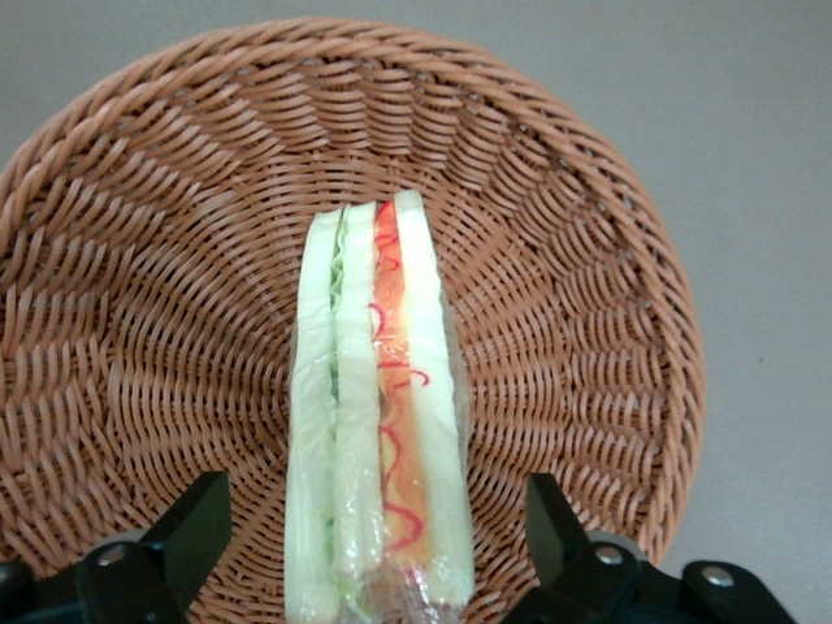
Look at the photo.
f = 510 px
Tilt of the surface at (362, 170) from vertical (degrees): 81
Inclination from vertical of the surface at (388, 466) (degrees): 54
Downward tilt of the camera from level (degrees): 84
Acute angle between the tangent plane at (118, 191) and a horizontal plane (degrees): 60
